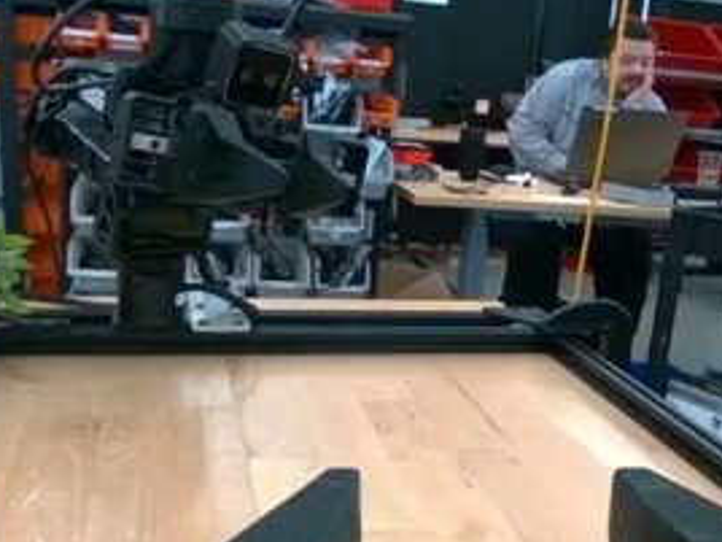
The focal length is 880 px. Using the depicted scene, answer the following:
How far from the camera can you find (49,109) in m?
0.81

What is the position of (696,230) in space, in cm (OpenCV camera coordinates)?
(75.3, -8.9, 194.7)

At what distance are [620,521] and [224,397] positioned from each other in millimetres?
564

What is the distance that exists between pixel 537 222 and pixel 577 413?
7.068 feet

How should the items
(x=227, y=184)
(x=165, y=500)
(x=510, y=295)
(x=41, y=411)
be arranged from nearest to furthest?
(x=165, y=500) < (x=227, y=184) < (x=41, y=411) < (x=510, y=295)

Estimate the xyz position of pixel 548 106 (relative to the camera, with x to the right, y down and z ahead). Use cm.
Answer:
(63.3, -54.7, 298.2)

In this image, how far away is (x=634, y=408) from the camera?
2.170 feet

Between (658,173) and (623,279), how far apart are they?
34.9cm

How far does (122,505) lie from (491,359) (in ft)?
1.27

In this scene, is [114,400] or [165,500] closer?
[165,500]

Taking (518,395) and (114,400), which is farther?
(518,395)

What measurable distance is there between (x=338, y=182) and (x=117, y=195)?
0.19 metres

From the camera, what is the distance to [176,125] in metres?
0.56

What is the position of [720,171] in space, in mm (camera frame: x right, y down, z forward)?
(1217, -335, 2946)

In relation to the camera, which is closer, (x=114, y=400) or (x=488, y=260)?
(x=114, y=400)

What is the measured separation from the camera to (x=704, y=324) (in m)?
3.67

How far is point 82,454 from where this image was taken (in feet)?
1.77

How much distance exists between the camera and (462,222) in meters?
2.82

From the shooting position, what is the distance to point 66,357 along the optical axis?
2.324ft

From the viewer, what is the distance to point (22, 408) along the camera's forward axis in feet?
1.98

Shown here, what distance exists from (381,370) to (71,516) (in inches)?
12.51

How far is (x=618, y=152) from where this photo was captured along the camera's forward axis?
264.4 cm

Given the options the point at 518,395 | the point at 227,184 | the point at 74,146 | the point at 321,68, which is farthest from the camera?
the point at 321,68
